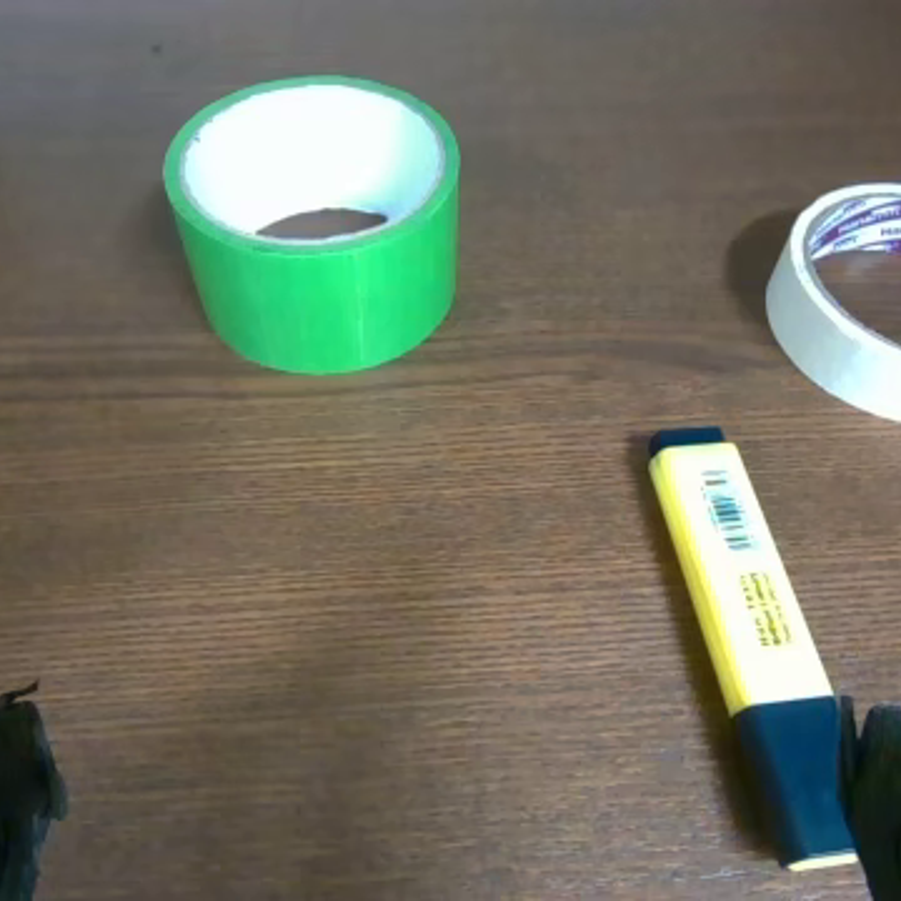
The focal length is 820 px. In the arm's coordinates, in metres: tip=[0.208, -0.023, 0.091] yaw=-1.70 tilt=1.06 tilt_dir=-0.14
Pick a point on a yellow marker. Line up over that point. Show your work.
Yellow marker: pixel (747, 609)
Spot straight below the gripper: (442, 882)
Gap right in the picture ≈ 0.075 m
Gap up in the picture ≈ 0.059 m
Picture right, in the arm's axes = (cos(yaw), sin(yaw)) = (cos(-1.70), sin(-1.70)) = (-0.129, -0.992)
Picture up, in the arm's axes = (-sin(yaw), cos(yaw)) = (0.992, -0.129)
Move = gap right × picture right + gap up × picture up = 0.075 × (-0.129, -0.992) + 0.059 × (0.992, -0.129) = (0.049, -0.082) m
Goal = tip + move = (0.208, -0.023) + (0.049, -0.082) = (0.257, -0.105) m
Distance to move = √(0.049² + (-0.082)²) = 0.096 m
Lined up already (within 0.02 m)? 0.096 ≥ 0.02, so no
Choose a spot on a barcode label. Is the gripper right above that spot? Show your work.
Barcode label: pixel (729, 521)
Spot straight below the gripper: (442, 882)
Gap right in the picture ≈ 0.076 m
Gap up in the picture ≈ 0.084 m
Picture right, in the arm's axes = (cos(yaw), sin(yaw)) = (cos(-1.70), sin(-1.70)) = (-0.129, -0.992)
Picture up, in the arm's axes = (-sin(yaw), cos(yaw)) = (0.992, -0.129)
Move = gap right × picture right + gap up × picture up = 0.076 × (-0.129, -0.992) + 0.084 × (0.992, -0.129) = (0.074, -0.086) m
Goal = tip + move = (0.208, -0.023) + (0.074, -0.086) = (0.282, -0.109) m
Distance to move = √(0.074² + (-0.086)²) = 0.113 m
Lined up (within 0.02 m)? 0.113 ≥ 0.02, so no
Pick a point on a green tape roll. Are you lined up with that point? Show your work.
Green tape roll: pixel (306, 146)
Spot straight below the gripper: (442, 882)
Gap right in the picture ≈ -0.051 m
Gap up in the picture ≈ 0.222 m
Picture right, in the arm's axes = (cos(yaw), sin(yaw)) = (cos(-1.70), sin(-1.70)) = (-0.129, -0.992)
Picture up, in the arm's axes = (-sin(yaw), cos(yaw)) = (0.992, -0.129)
Move = gap right × picture right + gap up × picture up = -0.051 × (-0.129, -0.992) + 0.222 × (0.992, -0.129) = (0.227, 0.022) m
Goal = tip + move = (0.208, -0.023) + (0.227, 0.022) = (0.435, -0.001) m
Distance to move = √(0.227² + 0.022²) = 0.228 m
Lined up (within 0.02 m)? 0.228 ≥ 0.02, so no
